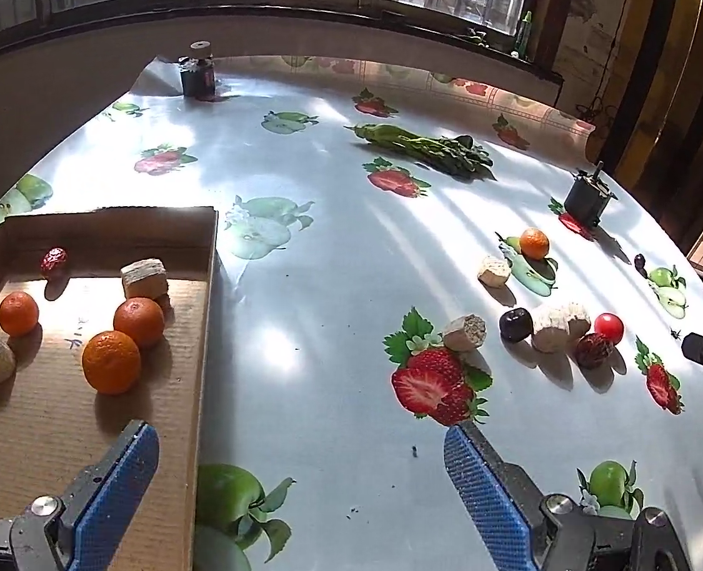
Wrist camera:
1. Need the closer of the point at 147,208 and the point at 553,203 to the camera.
point at 147,208
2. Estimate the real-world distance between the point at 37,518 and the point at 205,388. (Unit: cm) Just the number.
15.8
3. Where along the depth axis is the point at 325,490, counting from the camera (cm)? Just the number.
17.9
